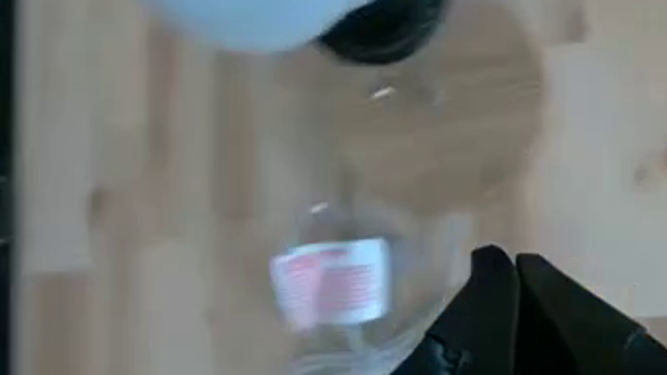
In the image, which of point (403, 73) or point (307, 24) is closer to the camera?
point (307, 24)

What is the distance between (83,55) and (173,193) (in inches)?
4.78

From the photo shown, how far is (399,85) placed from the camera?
425mm

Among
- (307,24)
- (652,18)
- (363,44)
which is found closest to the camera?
(307,24)

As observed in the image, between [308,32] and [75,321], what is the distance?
15.00 inches

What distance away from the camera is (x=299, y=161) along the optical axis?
43.9 centimetres

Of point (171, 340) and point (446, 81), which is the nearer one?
point (446, 81)

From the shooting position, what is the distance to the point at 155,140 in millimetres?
468

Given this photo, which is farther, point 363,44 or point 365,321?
point 365,321

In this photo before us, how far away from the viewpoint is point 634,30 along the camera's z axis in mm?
385

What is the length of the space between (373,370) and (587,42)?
10.04 inches

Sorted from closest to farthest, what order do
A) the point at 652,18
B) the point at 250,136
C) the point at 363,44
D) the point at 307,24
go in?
the point at 307,24 → the point at 363,44 → the point at 652,18 → the point at 250,136

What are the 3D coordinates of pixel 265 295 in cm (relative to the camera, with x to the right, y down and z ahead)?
(-4.2, 7.1, 43.8)

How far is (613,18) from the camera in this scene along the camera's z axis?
390 mm

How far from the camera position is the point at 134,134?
47.3 cm

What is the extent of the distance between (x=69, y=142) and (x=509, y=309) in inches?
17.95

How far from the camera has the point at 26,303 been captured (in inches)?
19.00

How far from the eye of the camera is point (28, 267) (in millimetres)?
485

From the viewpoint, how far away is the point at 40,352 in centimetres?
47.7

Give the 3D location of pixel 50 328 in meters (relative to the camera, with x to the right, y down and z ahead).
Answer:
(-0.187, 0.095, 0.477)

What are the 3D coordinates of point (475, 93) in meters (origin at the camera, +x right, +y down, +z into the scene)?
(0.095, -0.062, 0.411)

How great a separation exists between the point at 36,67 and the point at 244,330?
0.242 metres

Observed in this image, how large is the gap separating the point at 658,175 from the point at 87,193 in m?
0.386
